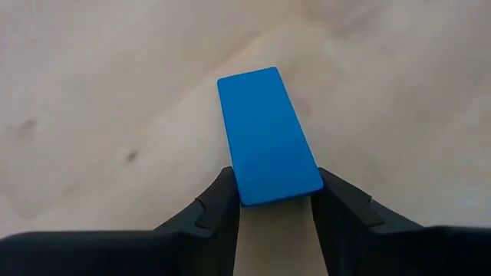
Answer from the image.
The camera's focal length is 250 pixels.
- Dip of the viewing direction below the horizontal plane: 80°
